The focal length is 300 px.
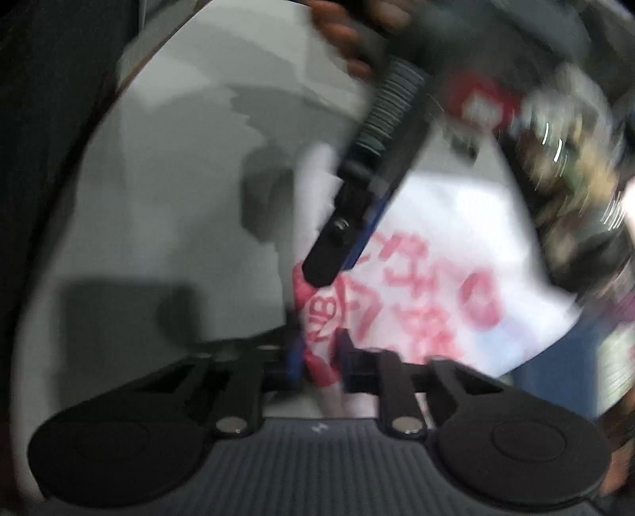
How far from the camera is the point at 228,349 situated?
15.3 cm

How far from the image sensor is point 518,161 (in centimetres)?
34.4

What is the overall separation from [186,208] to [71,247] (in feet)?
0.273

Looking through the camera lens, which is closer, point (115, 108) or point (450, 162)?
point (115, 108)

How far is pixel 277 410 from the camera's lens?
0.140 meters

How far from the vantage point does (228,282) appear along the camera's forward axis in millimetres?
166

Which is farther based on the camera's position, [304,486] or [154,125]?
[154,125]

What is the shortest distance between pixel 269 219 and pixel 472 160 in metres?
0.275

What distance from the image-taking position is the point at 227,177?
0.626ft

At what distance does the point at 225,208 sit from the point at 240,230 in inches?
0.76

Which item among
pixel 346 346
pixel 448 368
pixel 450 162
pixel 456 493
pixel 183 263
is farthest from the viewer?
pixel 450 162

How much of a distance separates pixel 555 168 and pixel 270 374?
1.443 feet

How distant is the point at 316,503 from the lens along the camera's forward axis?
3.6 cm

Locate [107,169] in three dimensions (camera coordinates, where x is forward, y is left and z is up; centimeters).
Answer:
(15.9, 15.2, 7.5)

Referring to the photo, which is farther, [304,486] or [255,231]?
[255,231]

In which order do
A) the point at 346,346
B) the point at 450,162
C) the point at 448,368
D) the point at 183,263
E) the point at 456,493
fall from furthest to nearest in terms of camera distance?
the point at 450,162 → the point at 183,263 → the point at 346,346 → the point at 448,368 → the point at 456,493

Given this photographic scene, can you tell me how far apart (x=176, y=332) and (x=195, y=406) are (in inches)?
3.65

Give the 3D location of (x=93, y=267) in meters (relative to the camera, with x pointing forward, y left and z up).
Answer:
(0.138, 0.137, 0.004)

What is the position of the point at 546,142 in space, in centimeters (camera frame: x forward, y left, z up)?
(29.5, -31.8, 18.8)

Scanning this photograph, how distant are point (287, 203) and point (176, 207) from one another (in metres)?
0.076

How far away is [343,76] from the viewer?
0.291 m

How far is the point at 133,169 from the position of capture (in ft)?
0.545

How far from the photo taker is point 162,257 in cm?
15.6
